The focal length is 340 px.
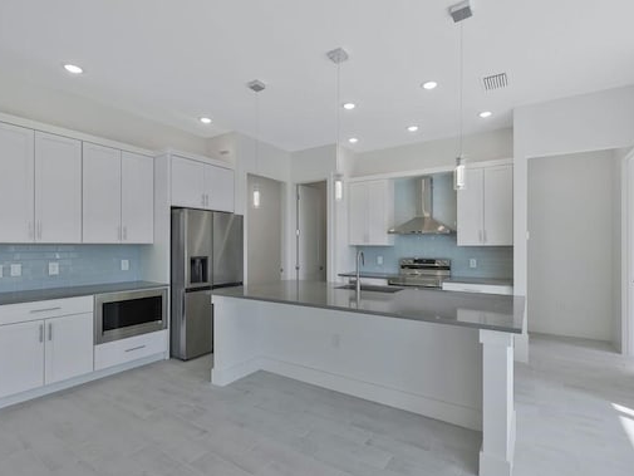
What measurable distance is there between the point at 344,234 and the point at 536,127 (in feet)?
9.04

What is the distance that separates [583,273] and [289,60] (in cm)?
455

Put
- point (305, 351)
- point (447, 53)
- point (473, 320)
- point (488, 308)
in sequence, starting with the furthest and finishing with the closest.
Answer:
point (305, 351) → point (447, 53) → point (488, 308) → point (473, 320)

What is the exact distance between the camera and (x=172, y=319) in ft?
12.8

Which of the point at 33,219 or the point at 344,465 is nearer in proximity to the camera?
the point at 344,465

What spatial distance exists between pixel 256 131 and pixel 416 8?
2809mm

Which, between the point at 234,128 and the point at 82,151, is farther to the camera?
the point at 234,128

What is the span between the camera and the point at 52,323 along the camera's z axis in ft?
9.71

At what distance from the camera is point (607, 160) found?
4382 mm

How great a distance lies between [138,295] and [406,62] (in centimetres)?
338

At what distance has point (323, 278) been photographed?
585 centimetres

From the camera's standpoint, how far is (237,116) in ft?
13.2

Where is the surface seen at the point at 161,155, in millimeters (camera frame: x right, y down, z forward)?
(-1773, -942, 3970)

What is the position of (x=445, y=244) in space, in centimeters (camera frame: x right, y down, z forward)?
(184, 9, 487)

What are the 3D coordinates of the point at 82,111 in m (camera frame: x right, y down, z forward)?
(-2.42, -1.31, 3.62)

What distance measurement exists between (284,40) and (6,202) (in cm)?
265

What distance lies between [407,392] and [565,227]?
3.59 meters

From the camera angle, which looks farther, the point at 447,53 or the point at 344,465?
the point at 447,53

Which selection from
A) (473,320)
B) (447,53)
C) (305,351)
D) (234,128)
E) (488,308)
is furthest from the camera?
(234,128)

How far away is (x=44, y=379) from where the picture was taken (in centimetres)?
289

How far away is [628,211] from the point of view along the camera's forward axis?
3.93 metres

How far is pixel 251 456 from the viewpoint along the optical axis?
2.05 m

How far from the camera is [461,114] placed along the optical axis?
12.9ft
